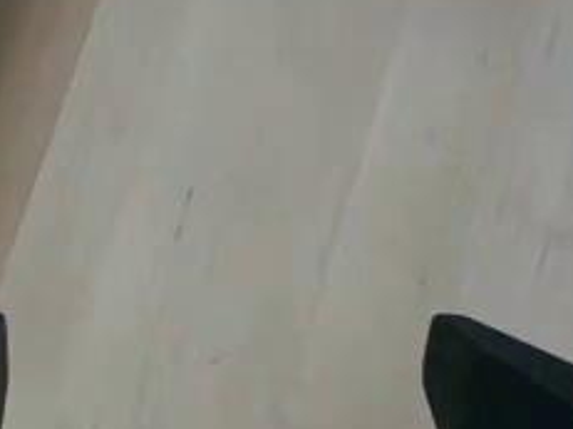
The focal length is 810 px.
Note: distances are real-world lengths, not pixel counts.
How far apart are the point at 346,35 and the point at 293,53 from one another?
0.023 m

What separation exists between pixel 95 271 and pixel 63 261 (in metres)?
0.017

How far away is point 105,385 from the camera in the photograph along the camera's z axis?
1.094 ft

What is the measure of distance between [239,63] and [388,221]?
0.096 metres

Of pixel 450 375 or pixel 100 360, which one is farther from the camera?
pixel 100 360

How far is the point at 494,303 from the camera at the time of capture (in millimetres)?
318

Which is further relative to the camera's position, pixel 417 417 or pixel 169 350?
pixel 169 350

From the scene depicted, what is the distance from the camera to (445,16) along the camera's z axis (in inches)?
13.70

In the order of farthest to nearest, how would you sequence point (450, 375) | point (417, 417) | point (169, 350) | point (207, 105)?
point (207, 105)
point (169, 350)
point (417, 417)
point (450, 375)

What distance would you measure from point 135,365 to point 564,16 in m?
0.222

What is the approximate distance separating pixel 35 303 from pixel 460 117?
19.6cm

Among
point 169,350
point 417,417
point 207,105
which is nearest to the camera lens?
point 417,417

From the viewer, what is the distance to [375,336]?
321 mm

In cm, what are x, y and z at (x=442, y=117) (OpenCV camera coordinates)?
(6.0, -3.9, 33.8)

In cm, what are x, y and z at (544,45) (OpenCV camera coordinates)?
(9.9, -6.6, 33.8)

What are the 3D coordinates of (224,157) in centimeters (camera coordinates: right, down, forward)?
(-2.8, -2.5, 34.9)

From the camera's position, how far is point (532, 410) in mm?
86

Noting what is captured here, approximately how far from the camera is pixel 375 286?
0.326 meters

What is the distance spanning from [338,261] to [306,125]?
60mm

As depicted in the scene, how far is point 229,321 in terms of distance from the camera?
33.2 cm

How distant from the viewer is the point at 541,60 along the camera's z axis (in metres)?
0.337

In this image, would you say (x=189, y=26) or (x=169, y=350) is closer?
(x=169, y=350)

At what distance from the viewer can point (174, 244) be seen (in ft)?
1.126
